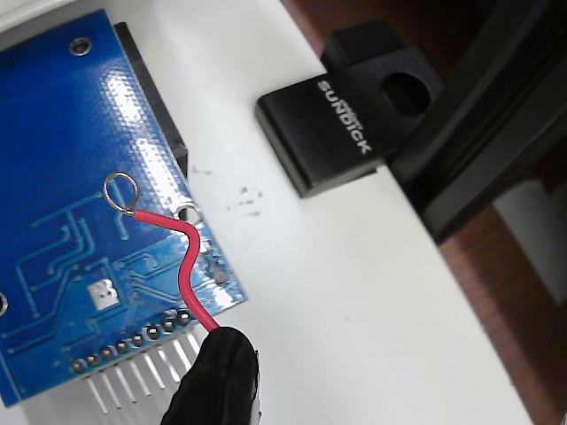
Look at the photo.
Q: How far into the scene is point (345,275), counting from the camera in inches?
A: about 10.0 inches
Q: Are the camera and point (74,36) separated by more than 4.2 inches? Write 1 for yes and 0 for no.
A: 1
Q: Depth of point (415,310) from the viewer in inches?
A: about 10.0 inches
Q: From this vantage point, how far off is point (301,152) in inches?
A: about 9.7 inches
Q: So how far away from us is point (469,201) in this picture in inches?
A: about 9.2 inches
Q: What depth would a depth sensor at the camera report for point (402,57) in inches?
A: about 11.0 inches
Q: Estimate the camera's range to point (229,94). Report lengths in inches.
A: about 10.6 inches
